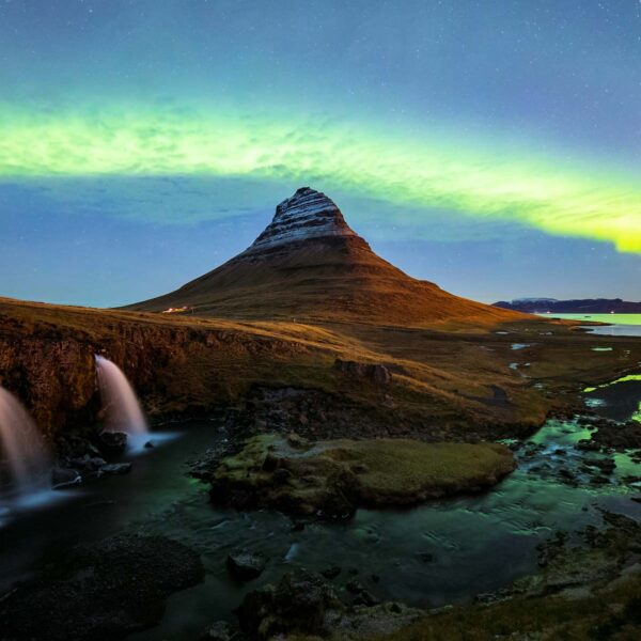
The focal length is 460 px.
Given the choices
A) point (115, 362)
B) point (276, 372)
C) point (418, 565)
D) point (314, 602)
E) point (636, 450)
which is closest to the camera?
point (314, 602)

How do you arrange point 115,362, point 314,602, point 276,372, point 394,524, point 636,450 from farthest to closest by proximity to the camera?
1. point 276,372
2. point 115,362
3. point 636,450
4. point 394,524
5. point 314,602

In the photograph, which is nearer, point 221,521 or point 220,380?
point 221,521

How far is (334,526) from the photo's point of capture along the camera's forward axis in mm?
23703

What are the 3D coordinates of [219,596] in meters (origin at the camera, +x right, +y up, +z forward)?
(-3.98, -10.87, 17.92)

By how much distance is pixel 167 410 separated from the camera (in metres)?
45.0

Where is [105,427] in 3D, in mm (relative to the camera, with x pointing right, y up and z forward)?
(-18445, -9199, 39000)

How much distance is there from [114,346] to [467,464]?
3452cm

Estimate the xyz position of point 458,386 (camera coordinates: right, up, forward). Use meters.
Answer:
(16.76, -7.96, 55.16)

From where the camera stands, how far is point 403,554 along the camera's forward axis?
20906 mm

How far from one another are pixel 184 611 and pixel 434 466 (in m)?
18.5

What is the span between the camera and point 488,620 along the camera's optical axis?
1392 centimetres

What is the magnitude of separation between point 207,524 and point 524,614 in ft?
52.2

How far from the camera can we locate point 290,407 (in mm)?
44531

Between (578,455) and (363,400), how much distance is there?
18929mm

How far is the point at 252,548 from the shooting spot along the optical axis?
70.2ft

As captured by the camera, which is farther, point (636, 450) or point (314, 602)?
point (636, 450)

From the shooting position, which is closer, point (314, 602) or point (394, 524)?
point (314, 602)

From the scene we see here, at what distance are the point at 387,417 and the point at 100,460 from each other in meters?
24.1

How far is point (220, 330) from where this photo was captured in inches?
2377

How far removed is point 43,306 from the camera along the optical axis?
5522 cm

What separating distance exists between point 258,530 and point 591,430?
3544cm

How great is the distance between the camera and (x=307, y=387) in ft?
160
